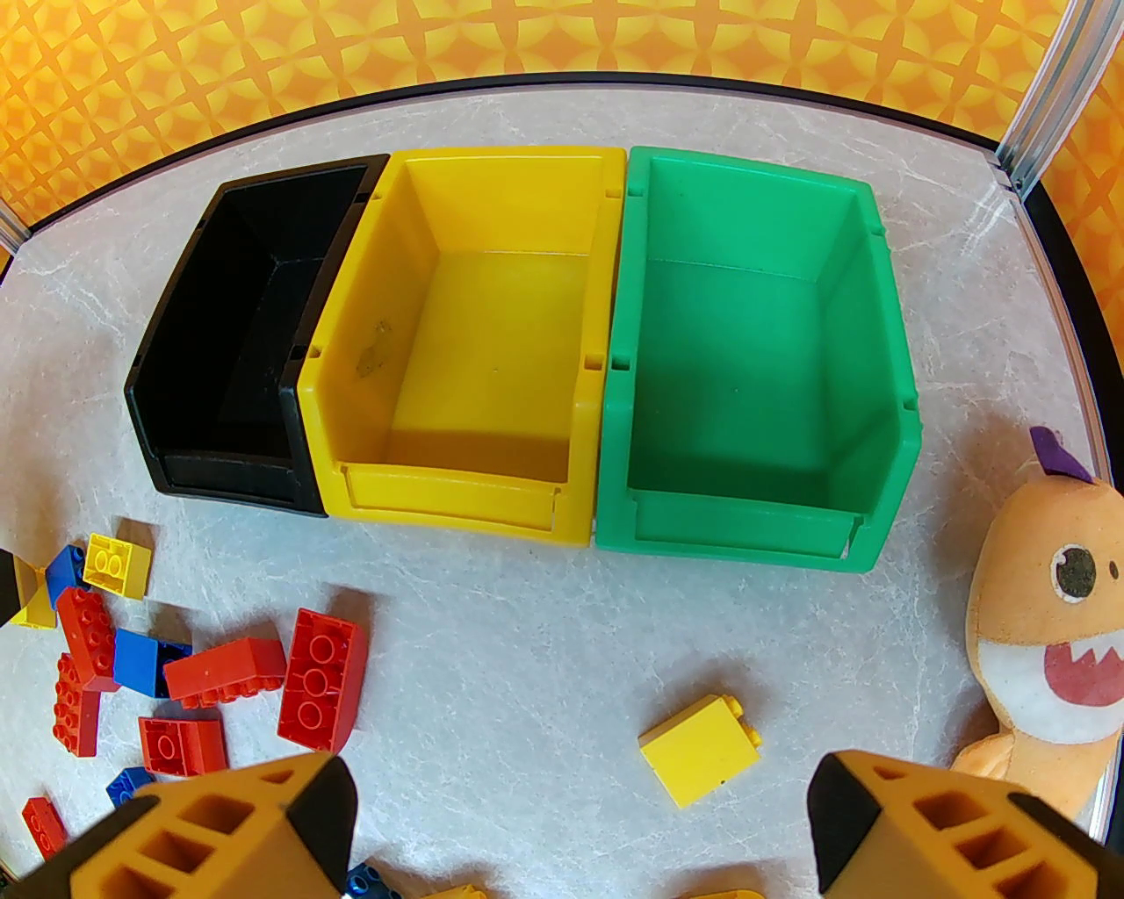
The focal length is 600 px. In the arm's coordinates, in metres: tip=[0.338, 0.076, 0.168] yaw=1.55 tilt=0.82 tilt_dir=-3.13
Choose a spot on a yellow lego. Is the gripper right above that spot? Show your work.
Yellow lego: at (700, 760)
Going straight down, the gripper lands at: (588, 722)
Offset right in the picture ≈ 0.043 m
Offset up in the picture ≈ -0.016 m
Picture right, in the arm's axes = (cos(yaw), sin(yaw)) = (cos(1.55), sin(1.55)) = (0.021, 1.000)
Picture up, in the arm's axes = (-sin(yaw), cos(yaw)) = (-1.000, 0.021)
Move = offset right × picture right + offset up × picture up = 0.043 × (0.021, 1.000) + (-0.016) × (-1.000, 0.021) = (0.017, 0.043) m
Target = tip + move = (0.338, 0.076) + (0.017, 0.043) = (0.355, 0.119) m
Distance to move = √(0.017² + 0.043²) = 0.046 m
Lined up (within 0.02 m)? 0.046 ≥ 0.02, so no
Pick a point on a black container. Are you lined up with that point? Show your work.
Black container: at (219, 474)
Going straight down, the gripper lands at: (588, 722)
Offset right in the picture ≈ -0.177 m
Offset up in the picture ≈ 0.107 m
Picture right, in the arm's axes = (cos(yaw), sin(yaw)) = (cos(1.55), sin(1.55)) = (0.021, 1.000)
Picture up, in the arm's axes = (-sin(yaw), cos(yaw)) = (-1.000, 0.021)
Move = offset right × picture right + offset up × picture up = -0.177 × (0.021, 1.000) + 0.107 × (-1.000, 0.021) = (-0.111, -0.175) m
Target = tip + move = (0.338, 0.076) + (-0.111, -0.175) = (0.227, -0.099) m
Distance to move = √((-0.111)² + (-0.175)²) = 0.207 m
Lined up (within 0.02 m)? 0.207 ≥ 0.02, so no
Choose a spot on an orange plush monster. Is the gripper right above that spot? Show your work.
Orange plush monster: at (1045, 632)
Going straight down, the gripper lands at: (588, 722)
Offset right in the picture ≈ 0.184 m
Offset up in the picture ≈ 0.015 m
Picture right, in the arm's axes = (cos(yaw), sin(yaw)) = (cos(1.55), sin(1.55)) = (0.021, 1.000)
Picture up, in the arm's axes = (-sin(yaw), cos(yaw)) = (-1.000, 0.021)
Move = offset right × picture right + offset up × picture up = 0.184 × (0.021, 1.000) + 0.015 × (-1.000, 0.021) = (-0.011, 0.184) m
Target = tip + move = (0.338, 0.076) + (-0.011, 0.184) = (0.327, 0.260) m
Distance to move = √((-0.011)² + 0.184²) = 0.184 m
Lined up (within 0.02 m)? 0.184 ≥ 0.02, so no
